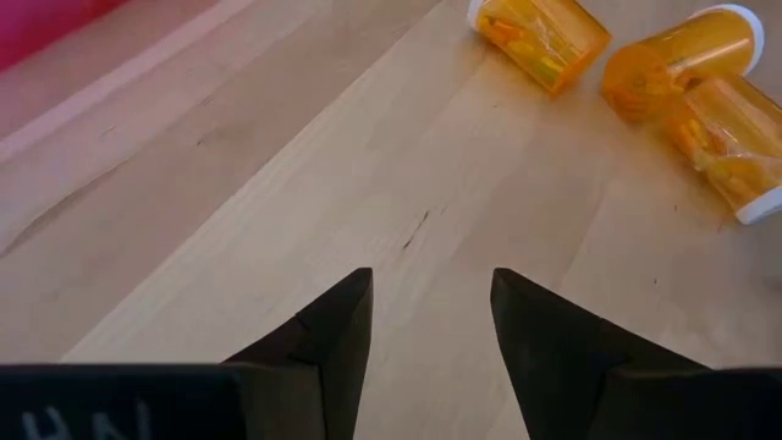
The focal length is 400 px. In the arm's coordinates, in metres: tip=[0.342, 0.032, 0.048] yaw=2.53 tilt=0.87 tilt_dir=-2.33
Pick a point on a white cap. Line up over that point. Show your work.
White cap: at (753, 23)
Where the gripper would land: (395, 341)
Gap right in the image ≈ 0.181 m
Gap up in the image ≈ 0.158 m
Image right, in the arm's axes = (cos(yaw), sin(yaw)) = (cos(2.53), sin(2.53)) = (-0.819, 0.574)
Image up, in the arm's axes = (-sin(yaw), cos(yaw)) = (-0.574, -0.819)
Move = gap right × image right + gap up × image up = 0.181 × (-0.819, 0.574) + 0.158 × (-0.574, -0.819) = (-0.239, -0.026) m
New position = tip + move = (0.342, 0.032) + (-0.239, -0.026) = (0.103, 0.006) m
Distance to move = √((-0.239)² + (-0.026)²) = 0.240 m
Lined up before moving (within 0.02 m)? 0.240 ≥ 0.02, so no
